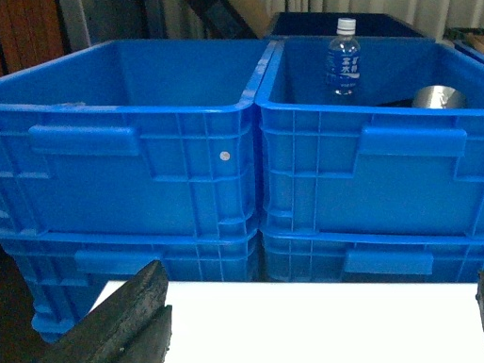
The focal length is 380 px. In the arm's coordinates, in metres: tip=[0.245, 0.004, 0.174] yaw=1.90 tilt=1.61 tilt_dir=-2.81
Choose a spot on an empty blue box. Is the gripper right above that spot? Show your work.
Empty blue box: pixel (126, 141)
Where the gripper would land: below the picture
Error right in the picture ≈ -0.168 m
Error up in the picture ≈ 0.264 m
Picture right, in the arm's axes = (cos(yaw), sin(yaw)) = (cos(1.90), sin(1.90)) = (-0.323, 0.946)
Picture up, in the arm's axes = (-sin(yaw), cos(yaw)) = (-0.946, -0.323)
Move = error right · picture right + error up · picture up = -0.168 · (-0.323, 0.946) + 0.264 · (-0.946, -0.323) = (-0.195, -0.244) m
New position = tip + move = (0.245, 0.004) + (-0.195, -0.244) = (0.050, -0.240) m
Length of the move = √((-0.195)² + (-0.244)²) = 0.312 m
Lined up (within 0.02 m)? 0.312 ≥ 0.02, so no
